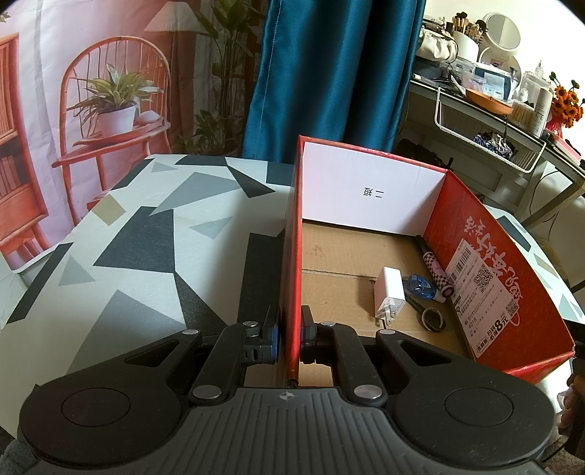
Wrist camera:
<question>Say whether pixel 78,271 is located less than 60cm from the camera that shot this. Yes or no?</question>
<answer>yes</answer>
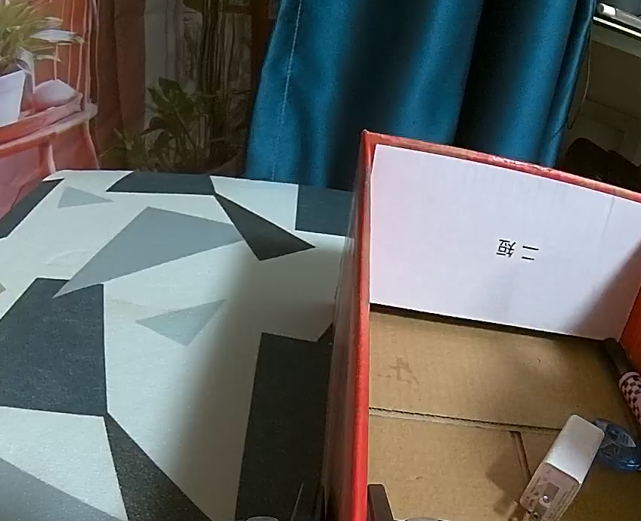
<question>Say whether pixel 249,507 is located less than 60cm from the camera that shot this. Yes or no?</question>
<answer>yes</answer>
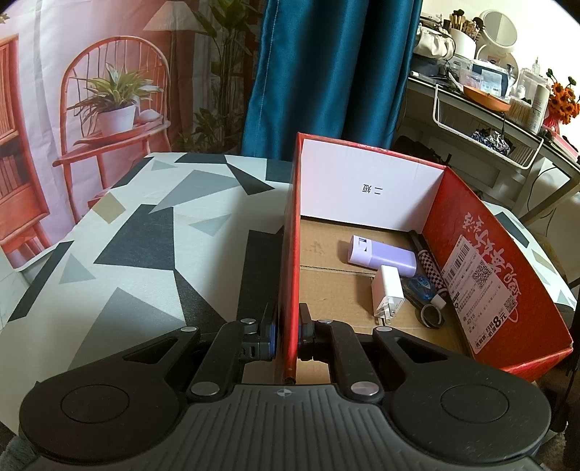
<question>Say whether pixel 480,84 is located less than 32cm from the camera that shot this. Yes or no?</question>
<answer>no</answer>
